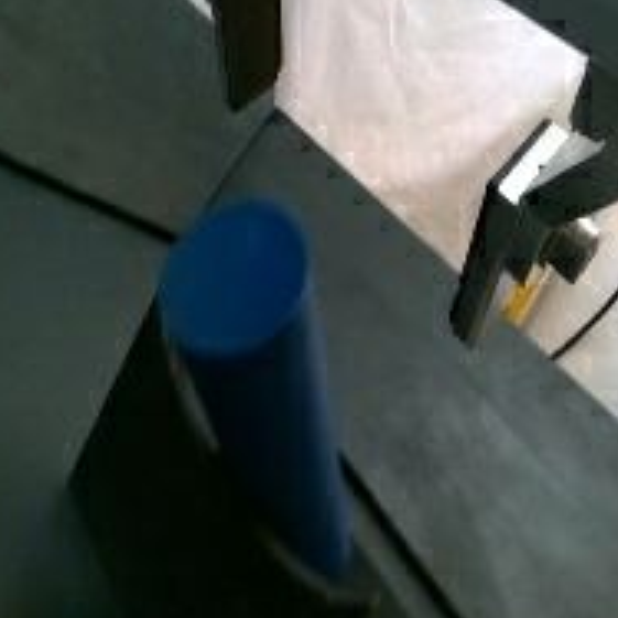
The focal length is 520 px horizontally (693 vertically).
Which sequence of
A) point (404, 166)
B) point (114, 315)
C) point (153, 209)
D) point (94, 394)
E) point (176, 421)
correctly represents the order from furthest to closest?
point (404, 166) → point (153, 209) → point (114, 315) → point (94, 394) → point (176, 421)

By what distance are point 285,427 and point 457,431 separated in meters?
0.297

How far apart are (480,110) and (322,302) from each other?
300 millimetres

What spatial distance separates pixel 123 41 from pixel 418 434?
376 millimetres

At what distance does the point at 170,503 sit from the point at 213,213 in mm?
83

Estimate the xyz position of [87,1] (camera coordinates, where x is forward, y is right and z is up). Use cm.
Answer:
(44.9, -19.5, 20.3)

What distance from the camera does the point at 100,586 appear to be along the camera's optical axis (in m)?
0.191

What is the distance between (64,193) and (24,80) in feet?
0.232

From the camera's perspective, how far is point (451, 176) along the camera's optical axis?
2.031 feet

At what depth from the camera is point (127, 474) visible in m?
0.197

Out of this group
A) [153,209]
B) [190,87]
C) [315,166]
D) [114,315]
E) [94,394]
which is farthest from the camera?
[315,166]

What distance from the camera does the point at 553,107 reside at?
57.3 centimetres

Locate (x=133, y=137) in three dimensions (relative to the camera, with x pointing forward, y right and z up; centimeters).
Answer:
(48.3, -16.4, 12.1)

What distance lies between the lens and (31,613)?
167 millimetres

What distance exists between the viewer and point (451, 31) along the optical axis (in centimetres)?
68.3

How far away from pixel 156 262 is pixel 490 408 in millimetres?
303

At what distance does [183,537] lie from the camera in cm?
17.8

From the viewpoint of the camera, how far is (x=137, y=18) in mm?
493

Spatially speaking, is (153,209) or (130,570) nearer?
(130,570)

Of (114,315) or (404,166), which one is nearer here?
(114,315)

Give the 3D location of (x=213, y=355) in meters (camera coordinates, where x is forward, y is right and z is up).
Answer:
(0.125, -0.023, -0.008)

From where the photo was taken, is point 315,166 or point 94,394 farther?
point 315,166

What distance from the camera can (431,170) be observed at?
2.086 feet
